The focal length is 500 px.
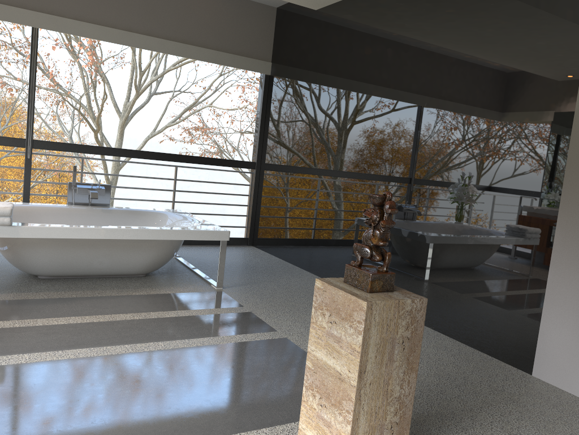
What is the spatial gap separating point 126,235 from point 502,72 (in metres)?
2.93

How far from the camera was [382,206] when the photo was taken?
190 centimetres

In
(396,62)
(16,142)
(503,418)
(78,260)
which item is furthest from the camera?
(16,142)

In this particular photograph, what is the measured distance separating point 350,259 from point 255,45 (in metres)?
3.02

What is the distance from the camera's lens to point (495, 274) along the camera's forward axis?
3344 mm

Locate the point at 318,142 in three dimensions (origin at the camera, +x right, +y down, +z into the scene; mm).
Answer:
(306, -734, 5264)

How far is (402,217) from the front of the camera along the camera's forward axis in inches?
163

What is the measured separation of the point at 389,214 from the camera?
186 cm

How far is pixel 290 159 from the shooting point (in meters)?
5.76

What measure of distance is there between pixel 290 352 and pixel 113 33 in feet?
13.2

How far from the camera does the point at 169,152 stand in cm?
746

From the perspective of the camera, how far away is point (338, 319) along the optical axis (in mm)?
1850

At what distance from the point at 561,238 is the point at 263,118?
13.5 ft

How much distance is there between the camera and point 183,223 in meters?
4.77

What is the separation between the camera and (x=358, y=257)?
6.35 feet

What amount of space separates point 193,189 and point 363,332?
20.9 feet

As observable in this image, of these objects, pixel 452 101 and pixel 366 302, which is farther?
pixel 452 101

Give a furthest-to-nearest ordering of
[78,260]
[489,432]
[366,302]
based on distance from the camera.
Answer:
[78,260], [489,432], [366,302]

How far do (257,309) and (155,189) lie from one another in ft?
18.5

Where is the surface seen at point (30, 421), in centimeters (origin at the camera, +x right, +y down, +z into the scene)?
(-104, 84, 202)

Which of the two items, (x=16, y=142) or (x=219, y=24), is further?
(x=219, y=24)

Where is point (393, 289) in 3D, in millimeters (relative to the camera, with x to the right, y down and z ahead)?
(394, 290, 1902)
